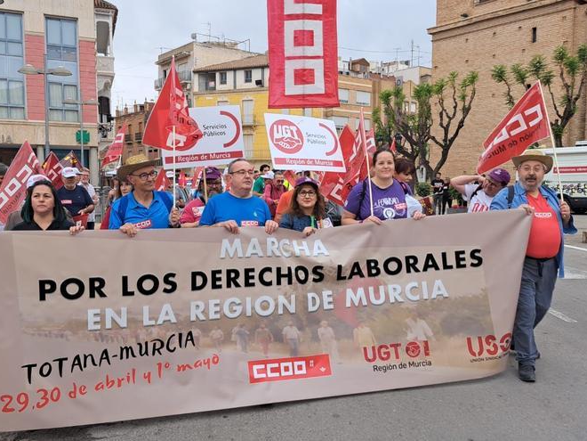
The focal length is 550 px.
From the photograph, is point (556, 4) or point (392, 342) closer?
point (392, 342)

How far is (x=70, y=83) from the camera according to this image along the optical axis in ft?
102

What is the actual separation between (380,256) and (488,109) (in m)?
39.1

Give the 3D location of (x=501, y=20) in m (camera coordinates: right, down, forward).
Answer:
(14.25, -13.78, 39.16)

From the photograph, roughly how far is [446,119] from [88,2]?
27657 mm

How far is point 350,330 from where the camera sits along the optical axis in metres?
4.38

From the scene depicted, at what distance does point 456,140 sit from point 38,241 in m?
42.1

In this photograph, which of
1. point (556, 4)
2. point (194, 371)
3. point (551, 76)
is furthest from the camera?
point (556, 4)

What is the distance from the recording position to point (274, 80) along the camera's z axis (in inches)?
245

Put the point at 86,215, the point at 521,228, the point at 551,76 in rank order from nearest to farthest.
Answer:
the point at 521,228 < the point at 86,215 < the point at 551,76

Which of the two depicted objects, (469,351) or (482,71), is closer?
(469,351)

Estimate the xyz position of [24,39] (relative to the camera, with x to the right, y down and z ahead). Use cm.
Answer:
(-1487, -998, 2974)

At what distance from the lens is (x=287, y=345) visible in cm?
423

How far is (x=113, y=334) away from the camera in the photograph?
383cm

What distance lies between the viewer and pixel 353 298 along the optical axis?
14.6 ft

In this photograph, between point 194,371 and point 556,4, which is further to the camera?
point 556,4

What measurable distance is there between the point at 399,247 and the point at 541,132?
1952 mm

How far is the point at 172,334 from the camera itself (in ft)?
13.0

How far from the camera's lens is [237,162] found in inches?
189

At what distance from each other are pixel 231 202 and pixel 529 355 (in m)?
2.77

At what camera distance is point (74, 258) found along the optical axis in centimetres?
383

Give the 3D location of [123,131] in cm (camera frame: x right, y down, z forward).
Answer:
(-422, -220, 1348)

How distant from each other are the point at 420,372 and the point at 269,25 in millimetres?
4026
